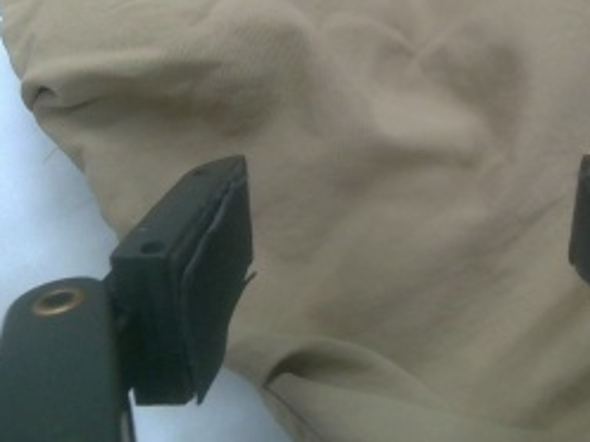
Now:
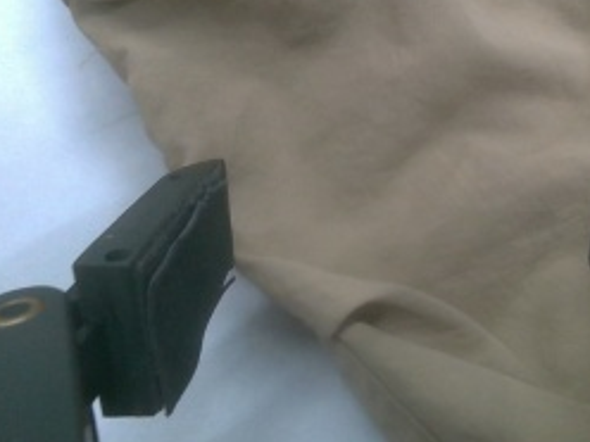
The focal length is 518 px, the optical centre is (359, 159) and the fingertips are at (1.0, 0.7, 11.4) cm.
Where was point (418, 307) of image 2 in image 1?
[338, 353]
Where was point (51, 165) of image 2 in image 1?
[24, 246]
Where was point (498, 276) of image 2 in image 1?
[406, 324]
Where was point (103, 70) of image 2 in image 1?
[64, 163]
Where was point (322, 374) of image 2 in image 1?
[250, 425]
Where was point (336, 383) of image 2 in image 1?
[270, 431]
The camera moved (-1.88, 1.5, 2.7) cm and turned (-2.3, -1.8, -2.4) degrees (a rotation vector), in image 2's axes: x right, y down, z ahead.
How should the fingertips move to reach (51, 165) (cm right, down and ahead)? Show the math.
Same point in image 1: (24, 246)
Lens distortion: small
Corrected for the turn = (24, 246) rotated by (2.3, 1.8, 2.4) degrees = (46, 210)
Parallax in y = 210 - 165 = 45 px
Pixels from centre = 210 - 159 = 51 px
Depth = (focal length * move down - pixels from centre * move ahead) / parallax = (518 * 1.5 - 51 * 2.7) / 45 = (777 - 137.7) / 45 = 639.3 / 45 = 14.2 cm
Right of the camera = (x - centre x) * depth / focal length = (51 - 359) * 14.2 / 518 = -8.4 cm
Down from the camera = (y - centre y) * depth / focal length = (165 - 159) * 14.2 / 518 = 0.2 cm
Offset = (right, down, depth) - fingertips = (-8.4, 0.2, 14.2) - (1.0, 0.7, 11.4) = (-9.4, -0.5, 2.8) cm
Between the fingers? no
